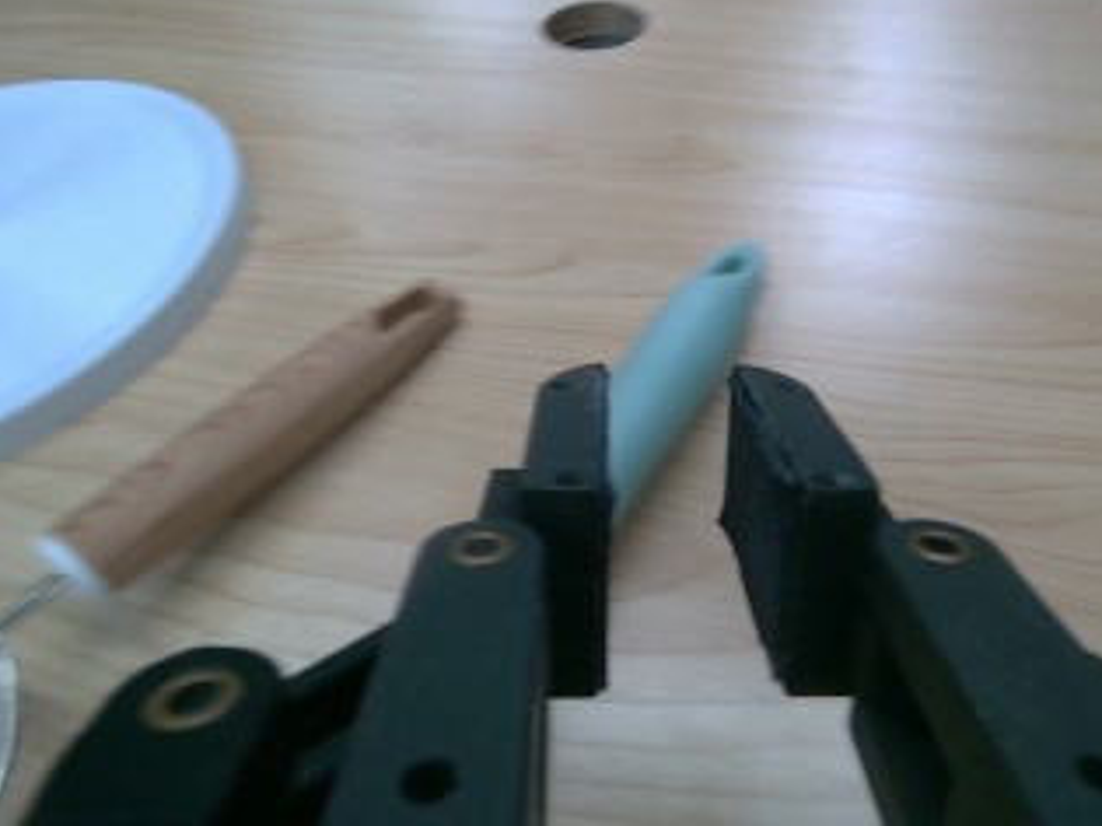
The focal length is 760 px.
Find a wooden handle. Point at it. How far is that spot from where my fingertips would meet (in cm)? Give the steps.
Where the fingertips would meet: pixel (684, 450), depth ≈ 11.2 cm
Wooden handle: pixel (169, 502), depth ≈ 17.4 cm
Ahead = object depth − fingertip depth = 17.4 − 11.2 = 6.2 cm
Right of the fingertips ≈ -11.3 cm
Down from the fingertips ≈ 1.6 cm
Total distance = √(ahead² + right² + down²) = √(6.2² + (-11.3)² + 1.6²) = 13.0 cm
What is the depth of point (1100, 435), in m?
0.204
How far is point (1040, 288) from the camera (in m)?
0.238
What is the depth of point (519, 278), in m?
0.251
